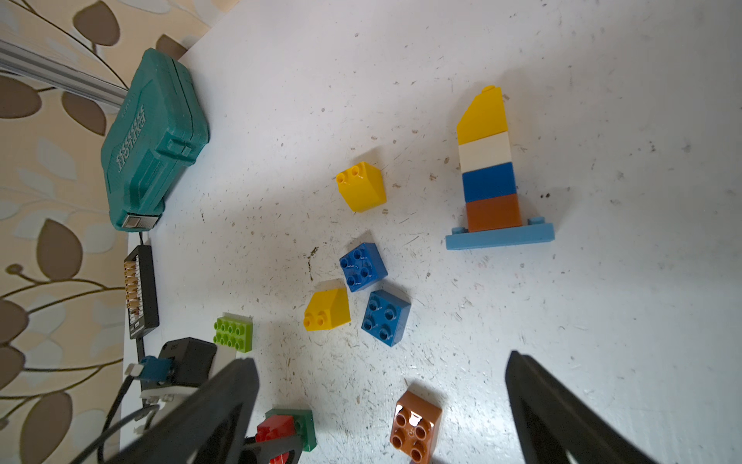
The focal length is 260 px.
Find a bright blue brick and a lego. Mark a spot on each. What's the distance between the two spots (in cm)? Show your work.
Bright blue brick: pixel (361, 265), depth ≈ 23.1 cm
Lego: pixel (359, 181), depth ≈ 22.7 cm
Gap in the image plane ≈ 6.9 cm
Depth gap = 23.1 - 22.7 = 0.4 cm
Distance = sqrt(gap in the image plane^2 + depth gap^2) = sqrt(6.9^2 + 0.4^2) = 6.9 cm
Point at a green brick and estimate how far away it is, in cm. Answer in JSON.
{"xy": [233, 335], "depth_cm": 32.7}
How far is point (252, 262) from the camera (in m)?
0.33
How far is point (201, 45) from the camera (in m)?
0.45
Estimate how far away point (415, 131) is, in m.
0.24
